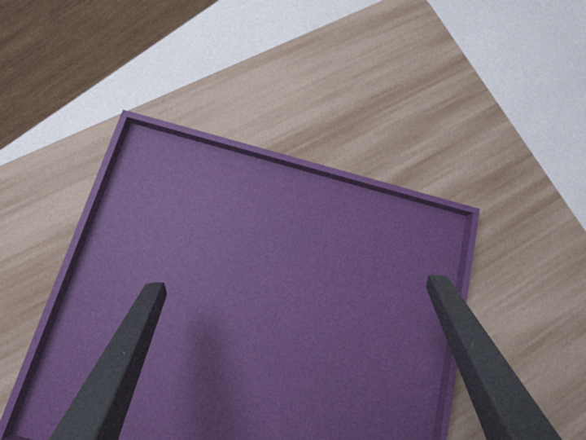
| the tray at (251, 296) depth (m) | 0.20 |
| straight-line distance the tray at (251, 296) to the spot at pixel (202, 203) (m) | 0.05 |
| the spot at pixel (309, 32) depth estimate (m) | 0.24 |
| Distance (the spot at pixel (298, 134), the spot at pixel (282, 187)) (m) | 0.03 |
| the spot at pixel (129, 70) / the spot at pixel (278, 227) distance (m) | 0.12 |
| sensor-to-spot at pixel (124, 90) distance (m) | 0.22 |
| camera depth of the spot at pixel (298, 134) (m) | 0.22 |
